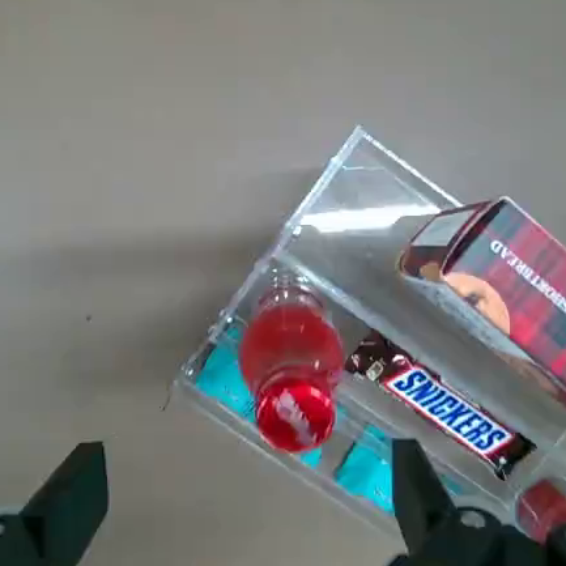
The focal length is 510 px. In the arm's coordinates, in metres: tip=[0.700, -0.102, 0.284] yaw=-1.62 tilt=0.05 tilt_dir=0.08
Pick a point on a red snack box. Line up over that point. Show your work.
Red snack box: pixel (553, 305)
Going straight down, the gripper lands at: (256, 426)
Gap right in the image ≈ 0.113 m
Gap up in the image ≈ 0.037 m
Image right, in the arm's axes = (cos(yaw), sin(yaw)) = (cos(-1.62), sin(-1.62)) = (-0.049, -0.999)
Image up, in the arm's axes = (-sin(yaw), cos(yaw)) = (0.999, -0.049)
Move = gap right * image right + gap up * image up = 0.113 * (-0.049, -0.999) + 0.037 * (0.999, -0.049) = (0.031, -0.115) m
Target = tip + move = (0.700, -0.102) + (0.031, -0.115) = (0.731, -0.217) m
Length of the move = sqrt(0.031^2 + (-0.115)^2) = 0.119 m
Lined up to begin with (within 0.02 m)? 0.119 >= 0.02, so no
